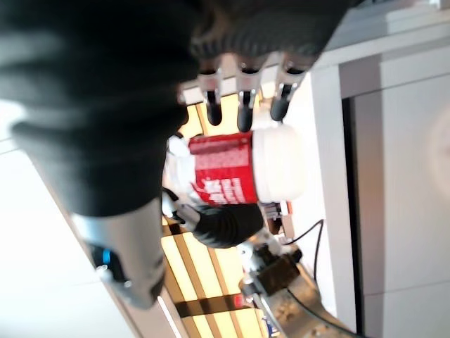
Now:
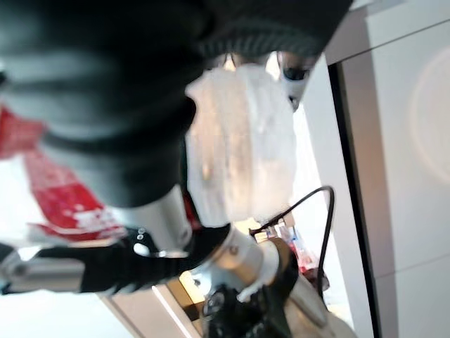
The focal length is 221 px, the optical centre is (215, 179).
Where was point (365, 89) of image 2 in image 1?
[373, 122]
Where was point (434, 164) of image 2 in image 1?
[429, 196]
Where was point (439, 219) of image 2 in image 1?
[430, 247]
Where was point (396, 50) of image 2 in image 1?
[404, 92]
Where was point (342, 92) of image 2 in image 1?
[352, 122]
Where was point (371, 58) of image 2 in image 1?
[381, 96]
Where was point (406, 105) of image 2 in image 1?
[408, 140]
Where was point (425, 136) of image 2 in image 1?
[423, 170]
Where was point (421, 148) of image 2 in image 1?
[418, 180]
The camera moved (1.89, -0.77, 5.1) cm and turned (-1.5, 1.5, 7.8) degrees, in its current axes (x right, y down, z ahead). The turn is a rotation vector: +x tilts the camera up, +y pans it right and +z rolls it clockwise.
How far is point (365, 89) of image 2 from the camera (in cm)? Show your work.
Match in image 1: (373, 122)
Lens distortion: small
With the camera's turn undone = (373, 122) rotated by (1.5, -1.5, -7.8) degrees = (356, 96)
Parallax in x = 356 - 365 = -9 px, too small to triangulate
Depth ≈ 32.8 cm
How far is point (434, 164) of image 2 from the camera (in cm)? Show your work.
Match in image 1: (429, 196)
Lens distortion: small
With the camera's turn undone = (429, 196) rotated by (1.5, -1.5, -7.8) degrees = (418, 162)
Parallax in x = 418 - 434 = -16 px
Pixels from centre = 418 - 215 = 203 px
Depth = (focal length × move right - pixels from centre × move ahead) / parallax = (221 × 1.89 - 203 × 5.1) / (-16) = (417.69 - 1035.3) / (-16) = -617.61 / (-16) = 38.6 cm
